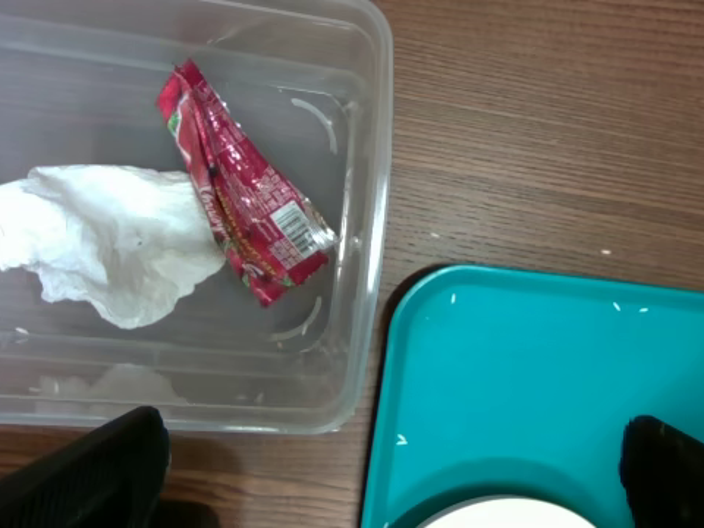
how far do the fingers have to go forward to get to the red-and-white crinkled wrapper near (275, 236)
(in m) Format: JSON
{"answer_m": 0.187}

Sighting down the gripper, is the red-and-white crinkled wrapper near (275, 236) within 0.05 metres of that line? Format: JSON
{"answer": false}

